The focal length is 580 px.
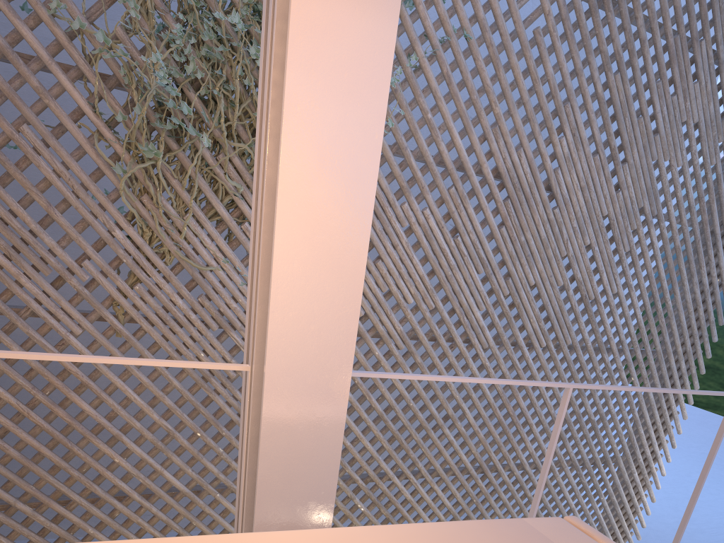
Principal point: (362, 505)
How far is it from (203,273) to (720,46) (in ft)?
9.63

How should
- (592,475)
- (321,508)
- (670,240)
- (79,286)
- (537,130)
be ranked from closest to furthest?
(321,508) < (79,286) < (537,130) < (670,240) < (592,475)

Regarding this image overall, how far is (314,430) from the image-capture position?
1002 mm

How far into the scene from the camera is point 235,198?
2.23 meters

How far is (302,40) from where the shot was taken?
755mm

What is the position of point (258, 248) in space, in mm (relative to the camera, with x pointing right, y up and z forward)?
(-166, 412, 934)

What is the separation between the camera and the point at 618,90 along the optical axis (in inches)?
111

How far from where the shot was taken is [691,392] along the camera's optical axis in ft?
4.75

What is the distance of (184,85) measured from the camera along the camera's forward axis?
78.7 inches

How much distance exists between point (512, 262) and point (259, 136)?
2.36 meters

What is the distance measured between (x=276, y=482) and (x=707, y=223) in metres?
3.71

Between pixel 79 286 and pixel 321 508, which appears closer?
pixel 321 508

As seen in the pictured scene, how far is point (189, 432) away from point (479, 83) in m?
2.91

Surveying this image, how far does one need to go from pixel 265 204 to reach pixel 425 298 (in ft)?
6.68

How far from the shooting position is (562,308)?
324 cm

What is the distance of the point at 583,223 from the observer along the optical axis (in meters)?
3.05

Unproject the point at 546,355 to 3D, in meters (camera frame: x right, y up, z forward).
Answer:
(1.52, 1.23, 4.79)

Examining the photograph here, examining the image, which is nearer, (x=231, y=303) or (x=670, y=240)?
(x=231, y=303)

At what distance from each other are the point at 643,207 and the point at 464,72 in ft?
4.57

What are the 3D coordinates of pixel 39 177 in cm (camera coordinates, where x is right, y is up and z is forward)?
(-170, 173, 307)

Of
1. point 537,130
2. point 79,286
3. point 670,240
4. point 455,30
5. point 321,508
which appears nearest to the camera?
point 321,508

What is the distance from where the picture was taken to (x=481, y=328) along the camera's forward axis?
9.98ft

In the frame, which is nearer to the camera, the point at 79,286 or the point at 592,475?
the point at 79,286
